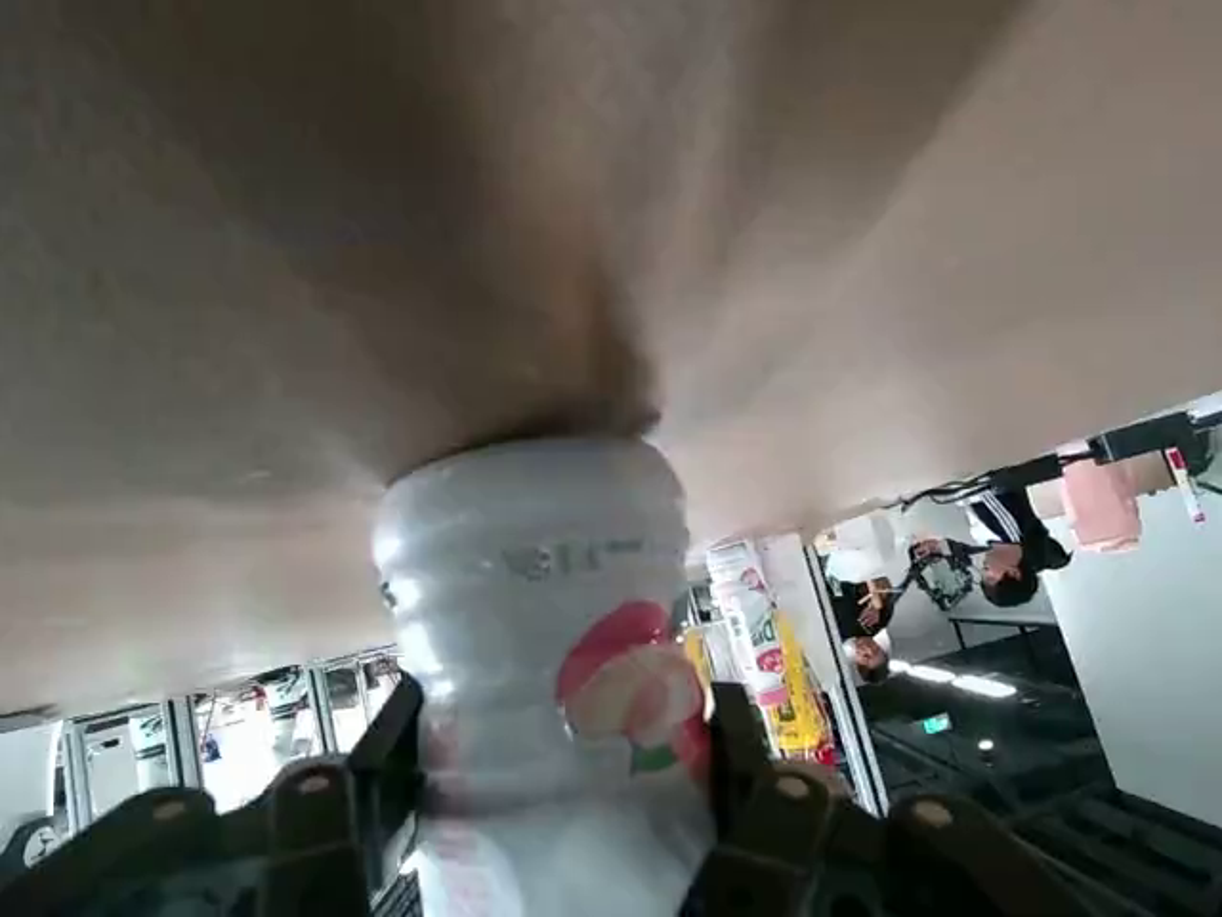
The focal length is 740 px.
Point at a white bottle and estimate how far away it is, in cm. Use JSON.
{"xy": [527, 558], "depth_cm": 11.4}
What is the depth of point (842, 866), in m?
0.10
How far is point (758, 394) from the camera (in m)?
0.14
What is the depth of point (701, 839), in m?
0.12
